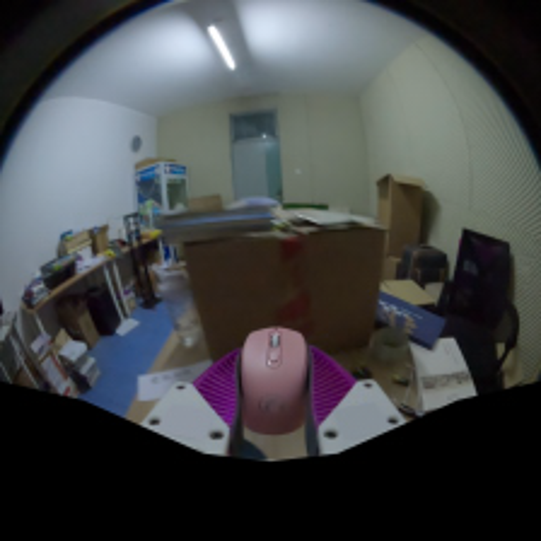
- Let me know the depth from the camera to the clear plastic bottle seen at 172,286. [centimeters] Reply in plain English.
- The clear plastic bottle seen at 172,286 lies at roughly 49.0cm from the camera.
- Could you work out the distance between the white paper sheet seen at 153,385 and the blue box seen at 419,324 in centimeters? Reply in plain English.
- In the real scene, the white paper sheet seen at 153,385 and the blue box seen at 419,324 are separated by 74.8cm, point to point.
